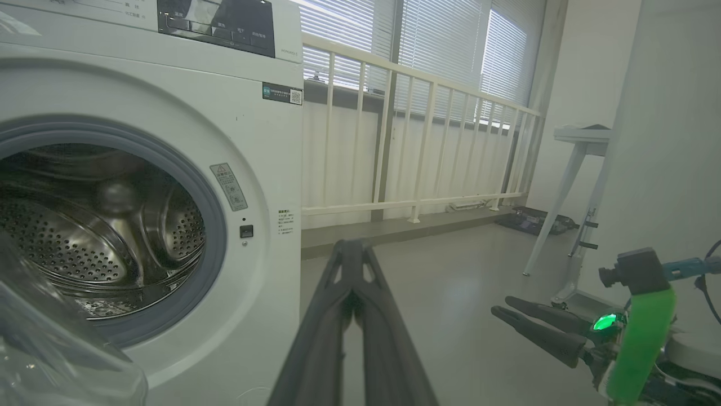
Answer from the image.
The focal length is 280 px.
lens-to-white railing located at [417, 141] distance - 1.77 meters
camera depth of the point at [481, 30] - 1.89 meters
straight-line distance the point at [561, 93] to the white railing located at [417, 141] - 1.78 meters
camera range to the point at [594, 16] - 2.25 meters
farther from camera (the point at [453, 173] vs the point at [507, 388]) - the point at [453, 173]
